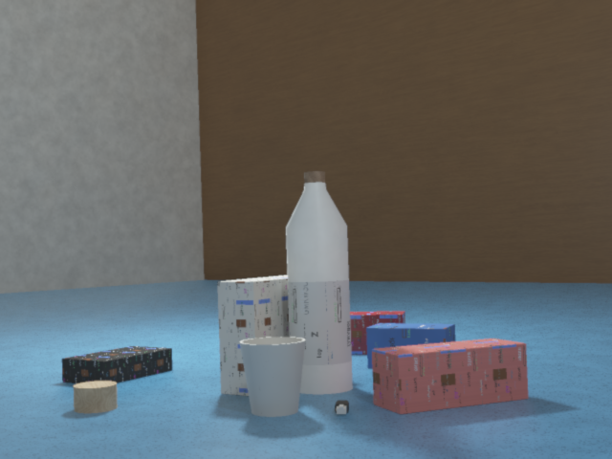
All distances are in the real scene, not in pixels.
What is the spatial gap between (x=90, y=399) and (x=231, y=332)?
212 millimetres

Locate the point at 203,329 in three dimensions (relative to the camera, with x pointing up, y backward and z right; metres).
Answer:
(-0.258, -2.016, -0.266)

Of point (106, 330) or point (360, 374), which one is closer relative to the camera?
point (360, 374)

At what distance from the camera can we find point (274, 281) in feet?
3.69

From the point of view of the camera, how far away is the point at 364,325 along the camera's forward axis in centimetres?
145.8

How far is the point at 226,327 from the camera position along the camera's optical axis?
1099 millimetres

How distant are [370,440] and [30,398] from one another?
54.9 cm

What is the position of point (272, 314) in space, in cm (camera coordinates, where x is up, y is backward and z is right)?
(-12.1, -111.4, -4.8)

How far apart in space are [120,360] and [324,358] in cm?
35.1

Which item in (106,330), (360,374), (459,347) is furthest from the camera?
(106,330)

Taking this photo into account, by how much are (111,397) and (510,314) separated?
4.681 ft

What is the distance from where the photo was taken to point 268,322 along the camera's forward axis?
110.4 centimetres

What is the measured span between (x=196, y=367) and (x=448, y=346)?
0.53m

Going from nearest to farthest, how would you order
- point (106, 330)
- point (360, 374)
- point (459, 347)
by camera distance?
point (459, 347)
point (360, 374)
point (106, 330)

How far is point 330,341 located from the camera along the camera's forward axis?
1.08m

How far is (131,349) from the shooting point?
52.36 inches

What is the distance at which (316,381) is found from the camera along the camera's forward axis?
3.549 feet

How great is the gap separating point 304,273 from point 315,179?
0.14m

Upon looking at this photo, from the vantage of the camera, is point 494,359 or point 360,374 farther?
point 360,374

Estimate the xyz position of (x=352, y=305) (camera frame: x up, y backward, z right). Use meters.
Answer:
(-0.259, -2.669, 0.157)

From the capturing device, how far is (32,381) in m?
1.26

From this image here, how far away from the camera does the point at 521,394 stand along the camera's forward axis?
3.296 ft
